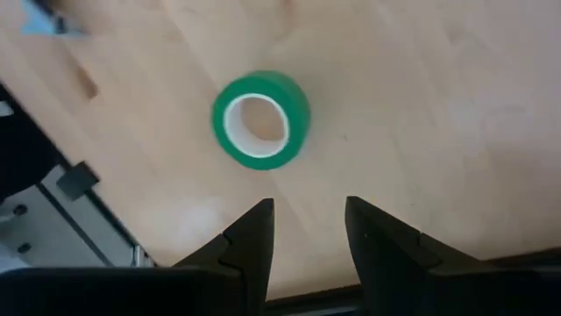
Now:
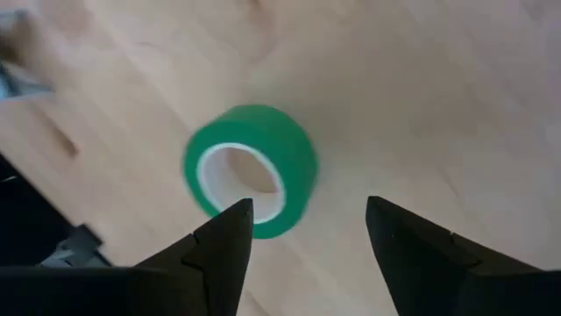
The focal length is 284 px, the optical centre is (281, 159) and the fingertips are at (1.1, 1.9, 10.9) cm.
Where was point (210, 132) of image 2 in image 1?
[242, 83]
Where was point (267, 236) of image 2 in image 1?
[269, 167]
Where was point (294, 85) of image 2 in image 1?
[303, 59]
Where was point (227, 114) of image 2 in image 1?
[254, 73]
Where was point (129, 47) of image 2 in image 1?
[173, 11]
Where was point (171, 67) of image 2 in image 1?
[207, 31]
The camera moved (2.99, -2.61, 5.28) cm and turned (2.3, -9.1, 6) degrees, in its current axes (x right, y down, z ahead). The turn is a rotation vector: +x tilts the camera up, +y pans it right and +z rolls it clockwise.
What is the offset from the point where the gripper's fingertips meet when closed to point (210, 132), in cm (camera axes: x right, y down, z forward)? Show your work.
In image 1: (242, 83)
Lens distortion: small
Without the rotation = (242, 83) rotated by (-2.3, 9.1, -6) degrees = (280, 98)
Parallax in x = 280 - 210 = 70 px
Pixels from centre = 280 - 281 = -1 px
Depth = (focal length * move right - pixels from centre * move ahead) / parallax = (284 * 2.99 - (-1) * 5.28) / 70 = (849.16 - (-5.28)) / 70 = 854.44 / 70 = 12.2 cm
Right of the camera = (x - centre x) * depth / focal length = (210 - 281) * 12.2 / 284 = -3.0 cm
Down from the camera = (y - centre y) * depth / focal length = (132 - 159) * 12.2 / 284 = -1.2 cm
Offset = (right, down, depth) - fingertips = (-3.0, -1.2, 12.2) - (1.1, 1.9, 10.9) = (-4.1, -3.1, 1.3) cm
Between the fingers? no
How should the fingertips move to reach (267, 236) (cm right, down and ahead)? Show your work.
In image 1: (269, 167)
Lens distortion: small
Without the rotation = (269, 167) rotated by (-2.3, 9.1, -6) degrees = (316, 177)
Parallax in y = 177 - 236 = -59 px
Pixels from centre = 177 - 159 = 18 px
Depth = (focal length * move down - pixels from centre * move ahead) / parallax = (284 * (-2.61) - 18 * 5.28) / (-59) = (-741.24 - 95.04) / (-59) = -836.28 / (-59) = 14.2 cm
Right of the camera = (x - centre x) * depth / focal length = (267 - 281) * 14.2 / 284 = -0.7 cm
Down from the camera = (y - centre y) * depth / focal length = (236 - 159) * 14.2 / 284 = 3.8 cm
Offset = (right, down, depth) - fingertips = (-0.7, 3.8, 14.2) - (1.1, 1.9, 10.9) = (-1.8, 1.9, 3.3) cm
Between the fingers? no
